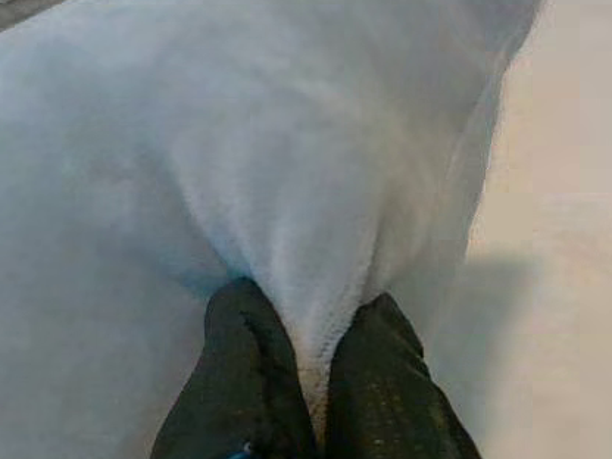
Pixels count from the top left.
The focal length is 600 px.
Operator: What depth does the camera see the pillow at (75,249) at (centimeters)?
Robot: 11 cm
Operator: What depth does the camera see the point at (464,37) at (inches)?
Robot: 7 in
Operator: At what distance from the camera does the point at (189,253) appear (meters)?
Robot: 0.10 m
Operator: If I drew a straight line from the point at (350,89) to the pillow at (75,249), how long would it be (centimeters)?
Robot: 6 cm
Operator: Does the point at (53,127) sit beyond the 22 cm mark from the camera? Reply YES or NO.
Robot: NO
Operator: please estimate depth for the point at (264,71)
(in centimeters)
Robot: 11 cm
